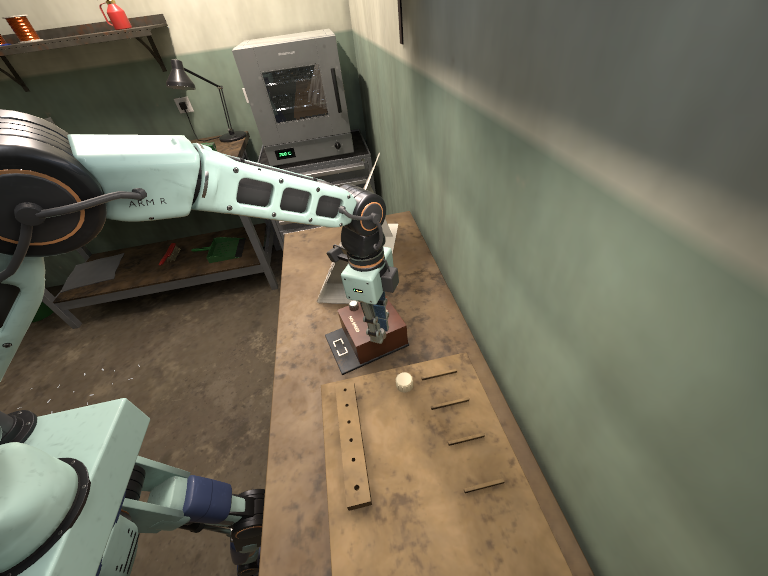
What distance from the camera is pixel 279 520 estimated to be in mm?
566

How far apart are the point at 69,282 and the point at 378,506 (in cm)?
274.6

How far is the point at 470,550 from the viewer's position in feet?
1.646

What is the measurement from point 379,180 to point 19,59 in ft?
6.705

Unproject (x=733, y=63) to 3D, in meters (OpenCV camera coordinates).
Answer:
(0.217, -0.139, 0.207)

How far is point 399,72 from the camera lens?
1.049m

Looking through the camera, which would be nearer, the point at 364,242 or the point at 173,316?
the point at 364,242

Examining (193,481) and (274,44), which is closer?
(193,481)

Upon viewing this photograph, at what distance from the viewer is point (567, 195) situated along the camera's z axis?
38.3cm

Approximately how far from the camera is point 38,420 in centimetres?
55.8

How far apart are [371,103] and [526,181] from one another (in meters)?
1.601

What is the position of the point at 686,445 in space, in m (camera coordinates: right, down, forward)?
(0.266, 0.139, 0.293)

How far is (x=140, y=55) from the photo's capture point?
188.0 centimetres

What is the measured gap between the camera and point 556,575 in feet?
1.547

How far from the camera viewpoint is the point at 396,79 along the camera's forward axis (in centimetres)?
110.8

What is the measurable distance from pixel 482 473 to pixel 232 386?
1.589 metres

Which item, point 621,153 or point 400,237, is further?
point 400,237

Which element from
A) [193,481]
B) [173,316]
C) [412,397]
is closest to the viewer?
[412,397]

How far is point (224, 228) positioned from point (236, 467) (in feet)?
5.971

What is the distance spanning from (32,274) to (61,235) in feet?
0.160

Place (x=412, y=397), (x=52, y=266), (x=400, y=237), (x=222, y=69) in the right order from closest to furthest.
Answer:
1. (x=412, y=397)
2. (x=400, y=237)
3. (x=222, y=69)
4. (x=52, y=266)

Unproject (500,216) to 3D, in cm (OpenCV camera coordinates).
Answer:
(19.5, -12.0, 55.9)

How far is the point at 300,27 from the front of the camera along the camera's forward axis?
1928 millimetres
